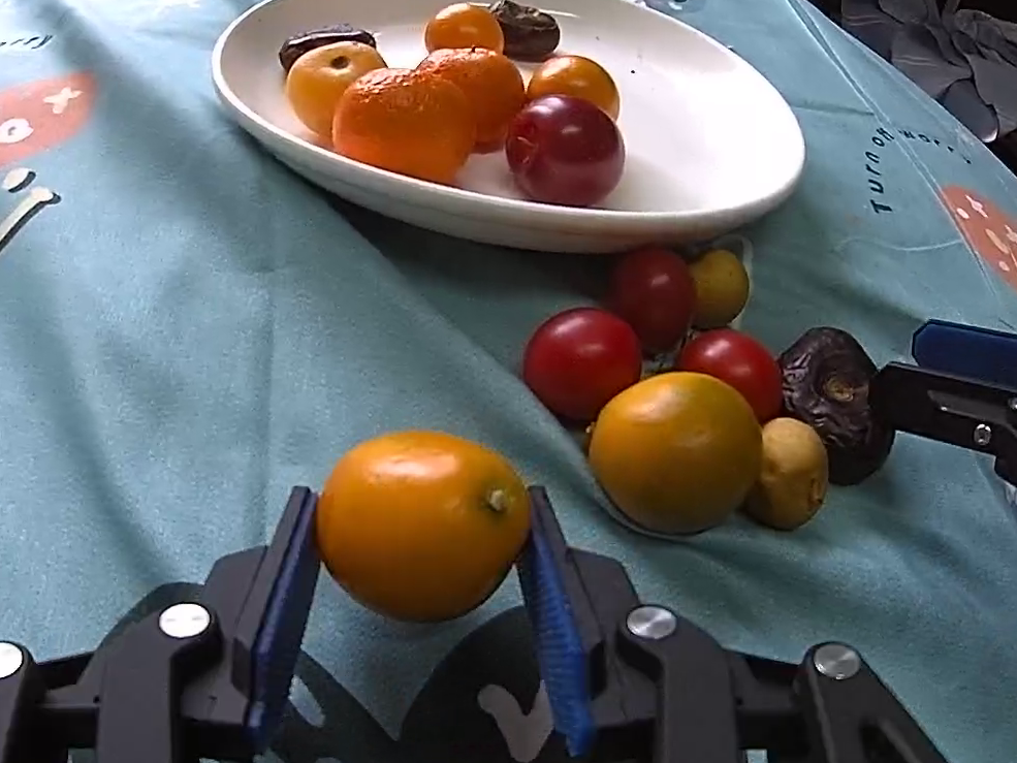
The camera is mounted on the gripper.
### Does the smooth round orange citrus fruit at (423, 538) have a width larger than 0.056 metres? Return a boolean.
False

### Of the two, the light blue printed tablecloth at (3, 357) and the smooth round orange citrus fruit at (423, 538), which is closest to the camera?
The smooth round orange citrus fruit

